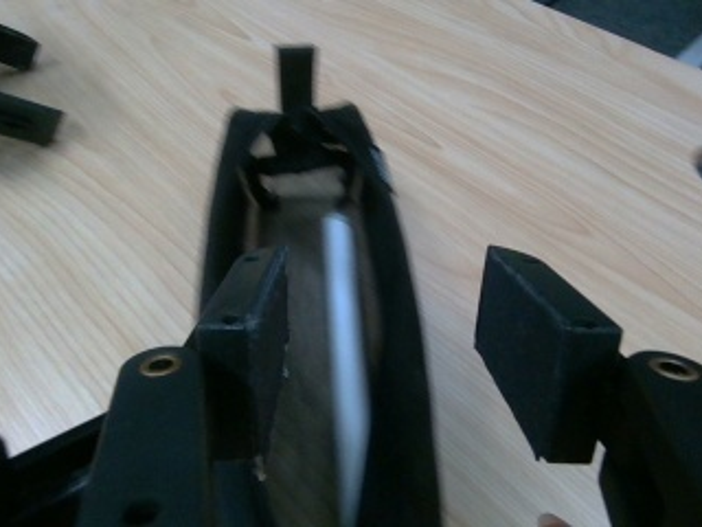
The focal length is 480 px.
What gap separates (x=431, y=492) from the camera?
130mm

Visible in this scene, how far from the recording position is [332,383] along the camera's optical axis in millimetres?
210

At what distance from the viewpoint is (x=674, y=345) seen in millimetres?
224

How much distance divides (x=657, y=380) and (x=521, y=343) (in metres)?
0.023

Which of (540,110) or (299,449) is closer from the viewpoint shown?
(299,449)

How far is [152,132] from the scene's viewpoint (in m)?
0.300

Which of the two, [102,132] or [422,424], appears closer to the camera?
[422,424]

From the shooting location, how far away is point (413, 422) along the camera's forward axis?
13.5 cm

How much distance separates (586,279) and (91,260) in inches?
10.04

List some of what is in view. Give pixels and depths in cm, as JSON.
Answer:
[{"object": "case", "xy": [312, 330], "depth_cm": 22.4}]

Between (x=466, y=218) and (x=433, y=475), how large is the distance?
0.161 metres

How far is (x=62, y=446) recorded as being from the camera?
64 millimetres

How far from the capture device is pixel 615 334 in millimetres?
72

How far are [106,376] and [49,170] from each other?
14.7cm

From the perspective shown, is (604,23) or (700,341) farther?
(604,23)

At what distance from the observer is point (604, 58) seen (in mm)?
350

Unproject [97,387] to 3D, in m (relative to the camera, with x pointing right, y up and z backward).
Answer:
(-0.112, -0.055, -0.207)

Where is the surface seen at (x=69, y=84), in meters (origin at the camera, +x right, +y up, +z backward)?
(-0.199, 0.126, -0.328)
